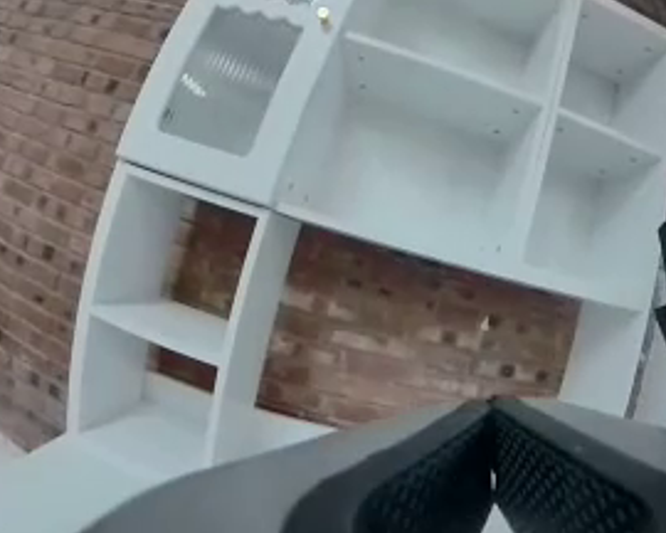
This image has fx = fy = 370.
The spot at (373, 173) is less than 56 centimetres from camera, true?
no
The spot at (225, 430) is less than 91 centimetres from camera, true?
yes
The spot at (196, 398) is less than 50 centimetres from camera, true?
no
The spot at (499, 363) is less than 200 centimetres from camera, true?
yes
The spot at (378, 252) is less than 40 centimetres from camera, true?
no
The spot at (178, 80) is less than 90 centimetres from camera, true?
yes
